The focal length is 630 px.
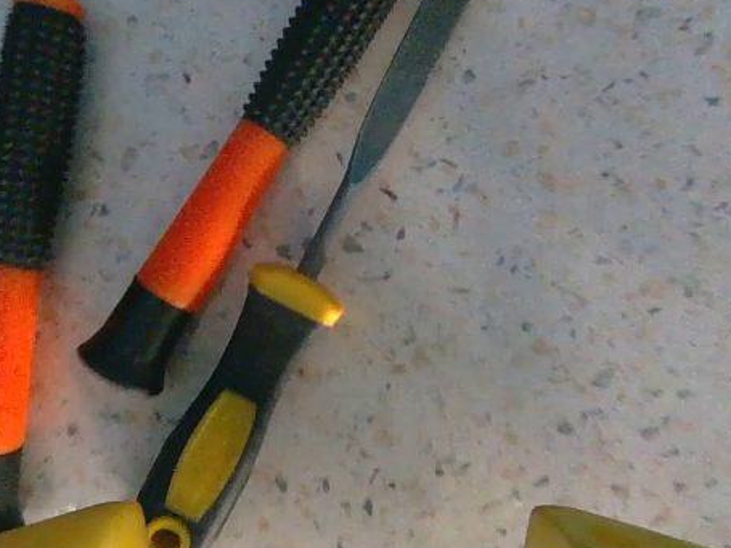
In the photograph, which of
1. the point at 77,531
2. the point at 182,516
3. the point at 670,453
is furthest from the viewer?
the point at 670,453

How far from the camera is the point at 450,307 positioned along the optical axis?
116 millimetres

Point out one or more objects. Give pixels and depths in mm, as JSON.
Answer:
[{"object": "table", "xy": [649, 246], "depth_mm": 118}]

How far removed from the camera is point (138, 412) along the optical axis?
0.370ft

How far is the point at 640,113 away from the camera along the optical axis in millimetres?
117

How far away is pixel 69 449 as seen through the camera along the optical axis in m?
0.112

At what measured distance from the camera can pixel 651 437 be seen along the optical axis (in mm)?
120

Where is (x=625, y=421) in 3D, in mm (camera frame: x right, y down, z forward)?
(49, 28, 119)

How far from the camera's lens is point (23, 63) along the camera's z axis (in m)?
0.098

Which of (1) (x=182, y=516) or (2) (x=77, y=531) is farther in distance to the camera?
(1) (x=182, y=516)

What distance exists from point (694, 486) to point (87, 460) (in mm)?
116

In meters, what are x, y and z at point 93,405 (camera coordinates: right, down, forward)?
(-0.051, 0.024, 0.112)

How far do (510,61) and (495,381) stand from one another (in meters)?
0.058

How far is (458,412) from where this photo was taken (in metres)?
0.117

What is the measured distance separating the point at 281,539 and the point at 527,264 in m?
0.069

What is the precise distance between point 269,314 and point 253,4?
0.055m

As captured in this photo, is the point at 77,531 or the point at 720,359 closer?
the point at 77,531

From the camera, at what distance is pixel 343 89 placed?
0.113m
